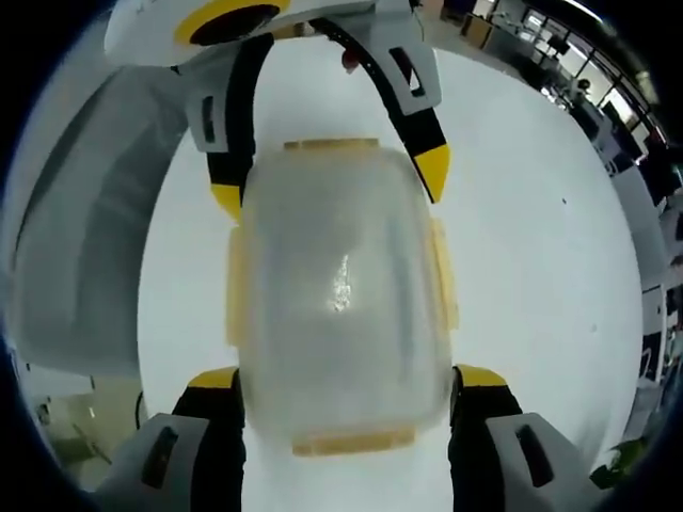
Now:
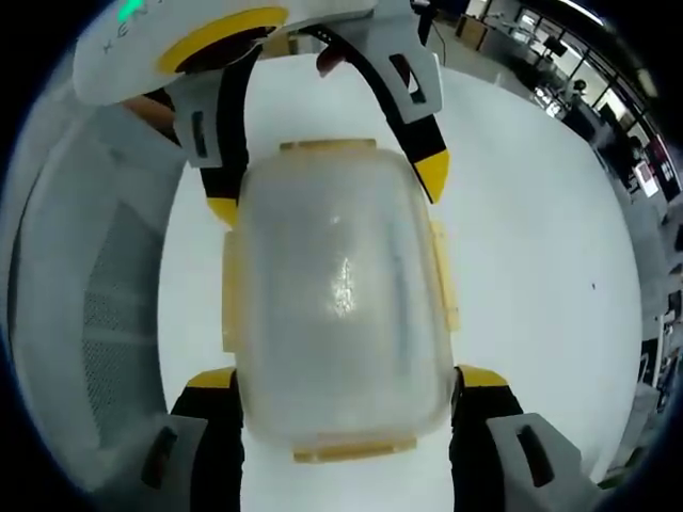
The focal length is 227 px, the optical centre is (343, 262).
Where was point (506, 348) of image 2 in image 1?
[448, 203]
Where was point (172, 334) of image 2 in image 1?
[170, 190]
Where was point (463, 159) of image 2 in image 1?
hidden
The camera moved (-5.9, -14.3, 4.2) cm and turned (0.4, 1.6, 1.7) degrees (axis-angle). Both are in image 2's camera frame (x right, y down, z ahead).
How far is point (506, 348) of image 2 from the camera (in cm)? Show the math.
Match in image 1: (448, 203)
Lens distortion: too large to triangulate
Estimated depth ≈ 16.5 cm
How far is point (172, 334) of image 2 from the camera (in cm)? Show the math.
Match in image 1: (170, 190)
Lens distortion: too large to triangulate
Estimated depth ≈ 15.3 cm
